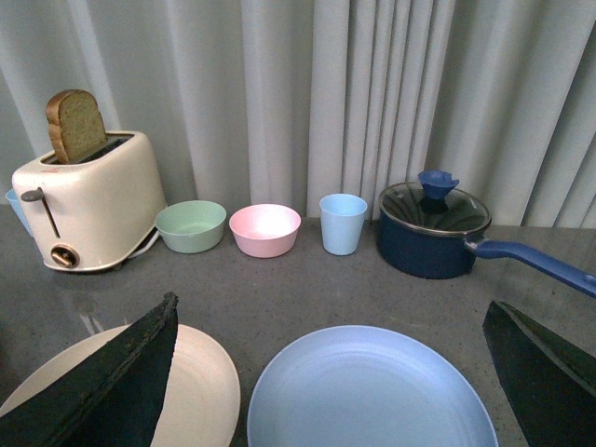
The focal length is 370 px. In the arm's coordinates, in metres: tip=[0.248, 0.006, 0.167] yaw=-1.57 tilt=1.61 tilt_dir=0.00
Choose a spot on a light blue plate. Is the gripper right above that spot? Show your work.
Light blue plate: at (372, 392)
Spot straight below the gripper: below the picture
Error right in the picture ~ 0.061 m
Error up in the picture ~ 0.184 m
Picture right, in the arm's axes = (cos(yaw), sin(yaw)) = (cos(-1.57), sin(-1.57)) = (0.001, -1.000)
Picture up, in the arm's axes = (-sin(yaw), cos(yaw)) = (1.000, 0.001)
Move = error right * picture right + error up * picture up = 0.061 * (0.001, -1.000) + 0.184 * (1.000, 0.001) = (0.184, -0.061) m
Target = tip + move = (0.248, 0.006) + (0.184, -0.061) = (0.432, -0.055) m
Distance to move = sqrt(0.184**2 + (-0.061)**2) = 0.194 m
Lined up (within 0.02 m)? 0.194 >= 0.02, so no
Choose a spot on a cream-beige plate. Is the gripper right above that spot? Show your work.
Cream-beige plate: at (200, 382)
Spot straight below the gripper: below the picture
Error right in the picture ~ -0.119 m
Error up in the picture ~ 0.191 m
Picture right, in the arm's axes = (cos(yaw), sin(yaw)) = (cos(-1.57), sin(-1.57)) = (0.001, -1.000)
Picture up, in the arm's axes = (-sin(yaw), cos(yaw)) = (1.000, 0.001)
Move = error right * picture right + error up * picture up = -0.119 * (0.001, -1.000) + 0.191 * (1.000, 0.001) = (0.191, 0.119) m
Target = tip + move = (0.248, 0.006) + (0.191, 0.119) = (0.439, 0.125) m
Distance to move = sqrt(0.191**2 + 0.119**2) = 0.225 m
Lined up (within 0.02 m)? 0.225 >= 0.02, so no
